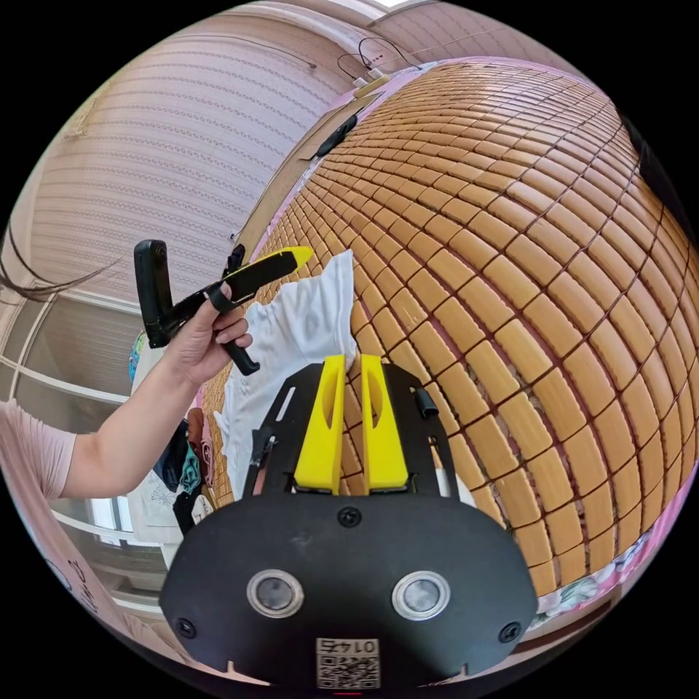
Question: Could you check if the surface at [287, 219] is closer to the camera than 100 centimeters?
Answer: Yes

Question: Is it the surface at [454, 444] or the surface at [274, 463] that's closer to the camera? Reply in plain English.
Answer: Between the surface at [454, 444] and the surface at [274, 463], the one closer to the camera is the surface at [274, 463].

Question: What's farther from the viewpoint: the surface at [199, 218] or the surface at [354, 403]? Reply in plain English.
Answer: Of the surface at [199, 218] and the surface at [354, 403], the camera is farther from the surface at [199, 218].

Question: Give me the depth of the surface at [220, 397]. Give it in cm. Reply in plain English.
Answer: The estimated depth of the surface at [220, 397] from the camera is 63.5 centimeters.

